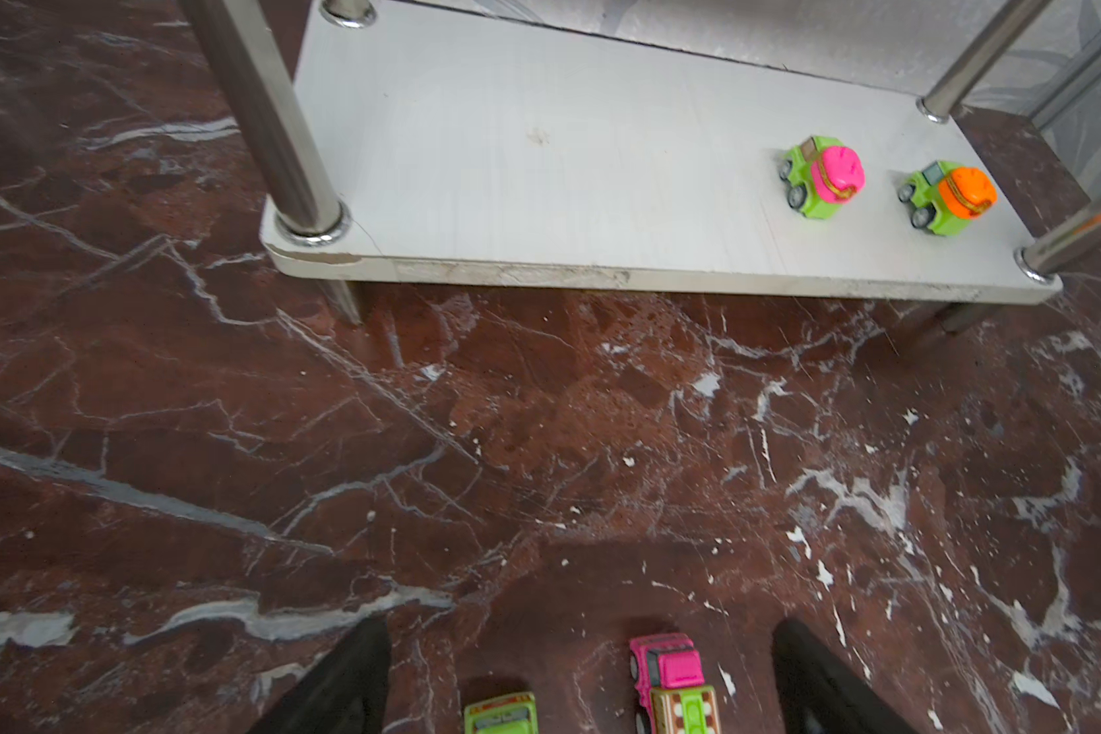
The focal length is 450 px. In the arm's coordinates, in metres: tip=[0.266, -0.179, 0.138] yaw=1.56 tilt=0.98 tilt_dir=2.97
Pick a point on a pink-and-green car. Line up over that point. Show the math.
Pink-and-green car: pixel (822, 174)
Spot straight below the gripper: (515, 652)
Error right in the picture ~ 0.154 m
Error up in the picture ~ 0.231 m
Picture right, in the arm's axes = (cos(yaw), sin(yaw)) = (cos(1.56), sin(1.56)) = (0.011, 1.000)
Picture up, in the arm's axes = (-sin(yaw), cos(yaw)) = (-1.000, 0.011)
Move = error right * picture right + error up * picture up = 0.154 * (0.011, 1.000) + 0.231 * (-1.000, 0.011) = (-0.229, 0.157) m
Target = tip + move = (0.266, -0.179) + (-0.229, 0.157) = (0.037, -0.022) m
Length of the move = sqrt((-0.229)**2 + 0.157**2) = 0.278 m
Already lined up (within 0.02 m)? 0.278 >= 0.02, so no
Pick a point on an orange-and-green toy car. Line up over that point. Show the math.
Orange-and-green toy car: pixel (950, 190)
Spot straight below the gripper: (515, 652)
Error right in the picture ~ 0.248 m
Error up in the picture ~ 0.240 m
Picture right, in the arm's axes = (cos(yaw), sin(yaw)) = (cos(1.56), sin(1.56)) = (0.011, 1.000)
Picture up, in the arm's axes = (-sin(yaw), cos(yaw)) = (-1.000, 0.011)
Move = error right * picture right + error up * picture up = 0.248 * (0.011, 1.000) + 0.240 * (-1.000, 0.011) = (-0.237, 0.251) m
Target = tip + move = (0.266, -0.179) + (-0.237, 0.251) = (0.029, 0.072) m
Length of the move = sqrt((-0.237)**2 + 0.251**2) = 0.345 m
Already lined up (within 0.02 m)? 0.345 >= 0.02, so no
